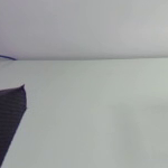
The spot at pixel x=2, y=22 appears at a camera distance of 81 cm.
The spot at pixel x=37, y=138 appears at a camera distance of 43 cm.
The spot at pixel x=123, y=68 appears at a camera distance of 71 cm.
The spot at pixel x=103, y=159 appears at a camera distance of 37 cm.
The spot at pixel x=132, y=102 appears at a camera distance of 53 cm.
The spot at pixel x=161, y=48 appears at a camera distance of 79 cm.
